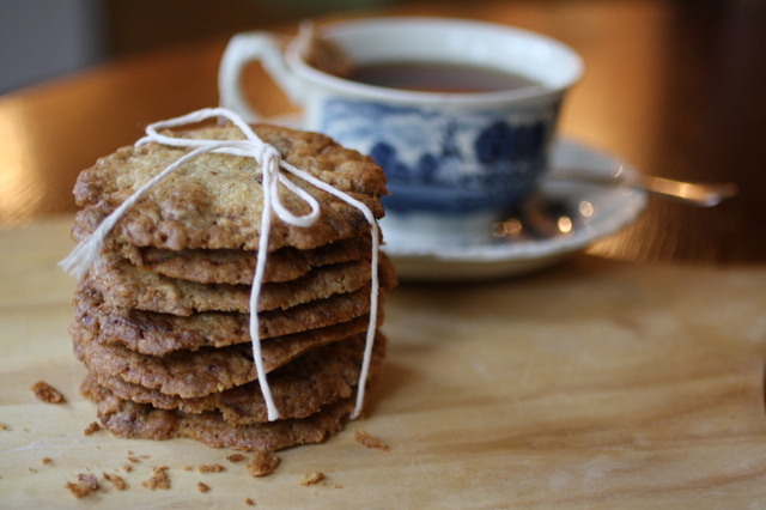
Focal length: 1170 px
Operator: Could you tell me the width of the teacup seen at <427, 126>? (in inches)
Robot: About 2.8in
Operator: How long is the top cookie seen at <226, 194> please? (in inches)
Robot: About 2.9in
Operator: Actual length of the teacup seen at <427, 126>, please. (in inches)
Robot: About 4.1in
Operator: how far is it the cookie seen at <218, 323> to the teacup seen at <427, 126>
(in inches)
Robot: About 4.3in
